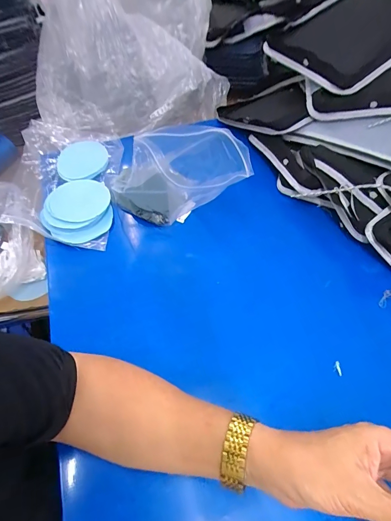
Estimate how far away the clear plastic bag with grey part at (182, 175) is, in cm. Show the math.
Opposite edges: (115, 202), (232, 133)
Physical size: about 21.0 cm
Size in pixels = sqrt((232 - 115)^2 + (202 - 133)^2) = 136 px
Focal length: about 320 px
Distance = focal length * physical size / size in pixels = 320 * 21.0 / 136 = 49.4 cm
